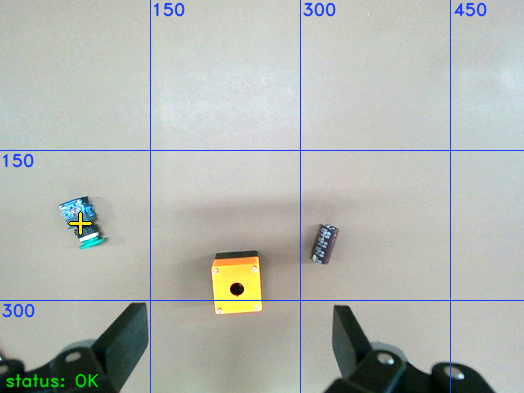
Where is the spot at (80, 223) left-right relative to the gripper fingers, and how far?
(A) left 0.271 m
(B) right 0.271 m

A

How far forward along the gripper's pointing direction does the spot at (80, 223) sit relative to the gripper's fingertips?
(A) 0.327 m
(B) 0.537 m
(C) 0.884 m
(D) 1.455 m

A

